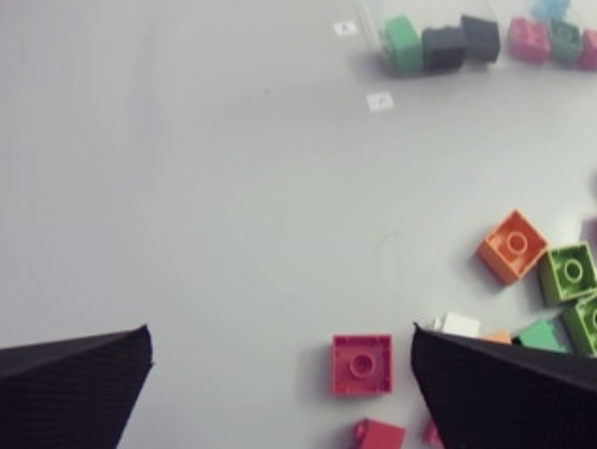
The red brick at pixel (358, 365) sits 21.6 centimeters from the camera.
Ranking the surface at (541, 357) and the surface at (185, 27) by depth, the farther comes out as the surface at (185, 27).
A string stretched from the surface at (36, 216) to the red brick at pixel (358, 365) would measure 26.6 centimeters.
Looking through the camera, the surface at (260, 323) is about 24.7 centimeters away.
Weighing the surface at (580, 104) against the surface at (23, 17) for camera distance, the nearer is the surface at (580, 104).
